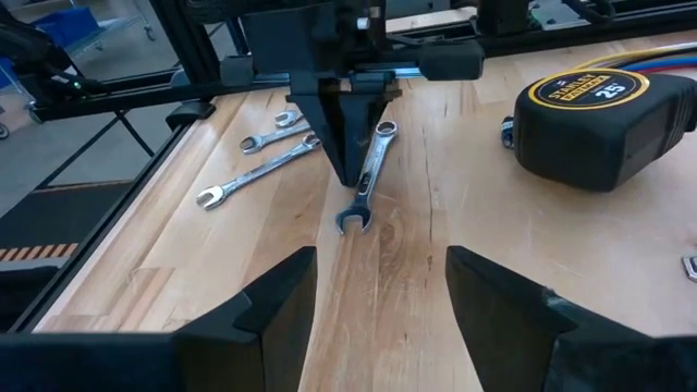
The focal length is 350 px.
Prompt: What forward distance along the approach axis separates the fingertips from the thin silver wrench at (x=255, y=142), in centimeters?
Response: 24.5 cm

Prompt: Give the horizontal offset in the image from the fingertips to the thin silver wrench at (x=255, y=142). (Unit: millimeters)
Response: Left: 104 mm

